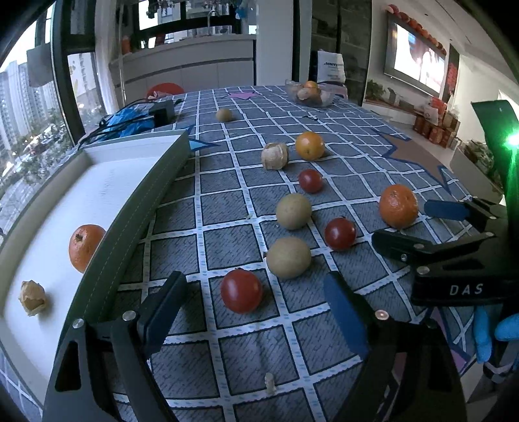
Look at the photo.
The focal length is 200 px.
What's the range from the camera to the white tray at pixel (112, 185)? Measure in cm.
18.9 cm.
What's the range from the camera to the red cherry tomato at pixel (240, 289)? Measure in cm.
9.8 cm.
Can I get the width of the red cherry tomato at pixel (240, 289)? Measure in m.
0.022 m.
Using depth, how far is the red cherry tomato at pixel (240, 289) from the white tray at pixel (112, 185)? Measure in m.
0.199 m.
